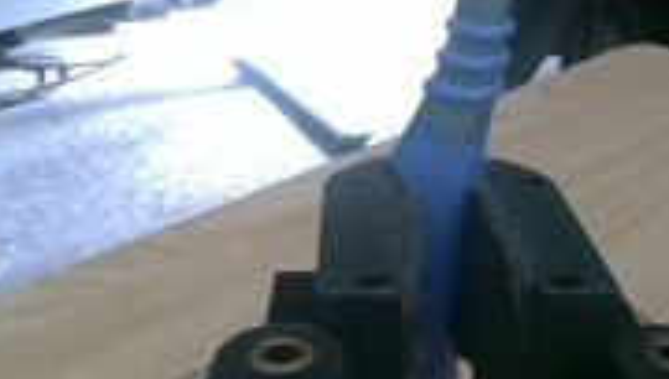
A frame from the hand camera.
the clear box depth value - no clear box visible
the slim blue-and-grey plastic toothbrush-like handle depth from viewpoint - 4in
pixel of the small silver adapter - not in view
